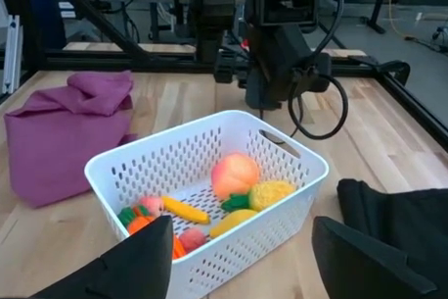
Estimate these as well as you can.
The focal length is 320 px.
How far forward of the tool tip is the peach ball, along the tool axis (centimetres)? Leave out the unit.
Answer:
23.2
